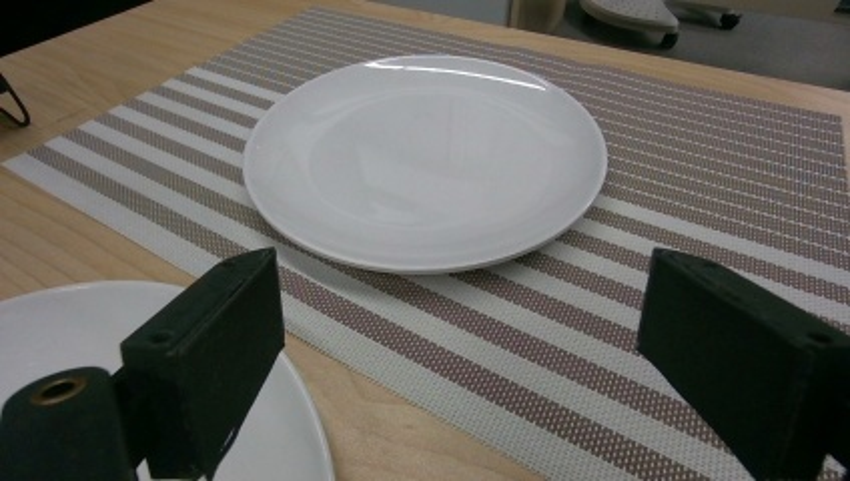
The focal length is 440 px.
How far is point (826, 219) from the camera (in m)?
0.222
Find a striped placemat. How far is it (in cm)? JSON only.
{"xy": [500, 343], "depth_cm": 17.8}
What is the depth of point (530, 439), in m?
0.153
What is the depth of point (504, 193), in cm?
23.6
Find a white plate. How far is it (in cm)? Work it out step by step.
Pixel: (426, 159)
Edge pixels: (245, 164), (606, 164)
Size in pixels = 606 - 245 = 361 px
Physical size ≈ 19.2 cm
Distance = focal length · physical size / size in pixels = 440 · 19.2 / 361 = 23.4 cm
